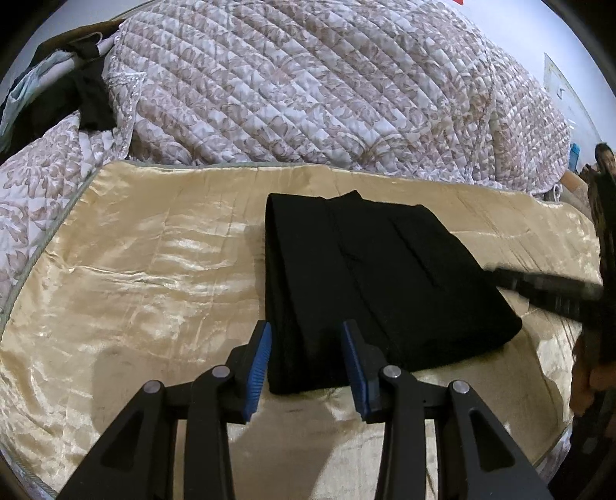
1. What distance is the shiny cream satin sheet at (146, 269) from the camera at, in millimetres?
195 millimetres
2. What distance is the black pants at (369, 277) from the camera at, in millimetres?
168 millimetres
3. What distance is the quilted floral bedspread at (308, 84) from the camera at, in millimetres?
338 millimetres
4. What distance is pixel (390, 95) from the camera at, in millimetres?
339 millimetres
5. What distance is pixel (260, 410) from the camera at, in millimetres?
123 millimetres
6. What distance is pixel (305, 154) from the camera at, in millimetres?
395 millimetres
